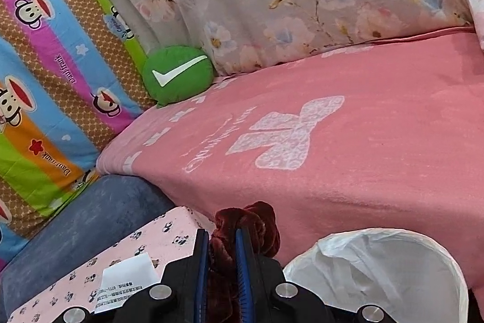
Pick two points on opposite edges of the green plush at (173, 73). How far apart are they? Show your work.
Physical size ≈ 34.5 cm
Endpoints: (144, 83), (211, 61)
Size in the image = √((211 − 144)² + (83 − 61)²) = 71 px
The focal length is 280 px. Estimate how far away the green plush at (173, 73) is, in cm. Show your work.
Depth = focal length × physical size / size in the image = 280 × 34.5 / 71 = 136.1 cm
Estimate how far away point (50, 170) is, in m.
1.00
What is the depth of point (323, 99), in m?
0.63
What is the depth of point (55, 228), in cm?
94.3
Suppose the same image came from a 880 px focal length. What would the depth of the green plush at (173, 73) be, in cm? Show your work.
Depth = focal length × physical size / size in the image = 880 × 34.5 / 71 = 427.6 cm
